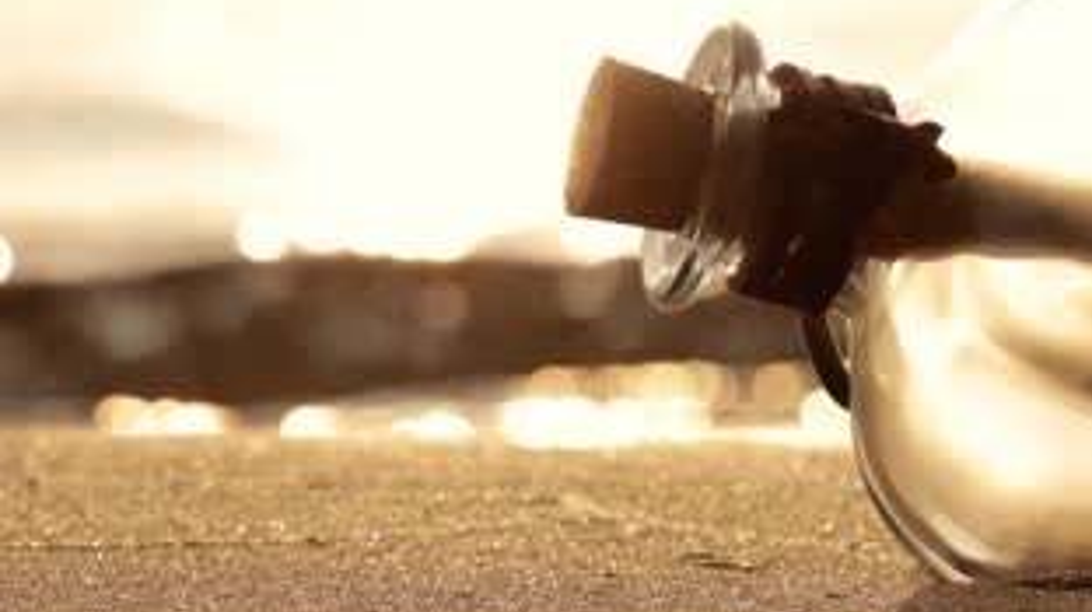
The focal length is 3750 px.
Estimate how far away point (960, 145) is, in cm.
50.3
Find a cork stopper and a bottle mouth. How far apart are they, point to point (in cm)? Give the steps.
Cork stopper: at (638, 148), depth ~ 49.1 cm
Bottle mouth: at (729, 159), depth ~ 49.0 cm
Offset in the image plane ~ 1.2 cm
Depth offset = 49.1 - 49.0 = 0.1 cm
Total distance = sqrt(offset in the image plane**2 + depth offset**2) = sqrt(1.2**2 + 0.1**2) = 1.2 cm
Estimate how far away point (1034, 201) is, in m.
0.493
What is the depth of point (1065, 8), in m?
0.511
